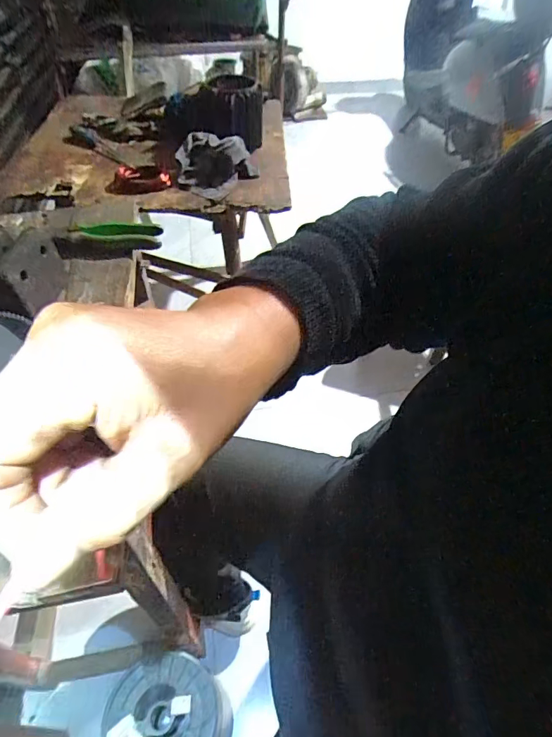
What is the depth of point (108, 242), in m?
0.609
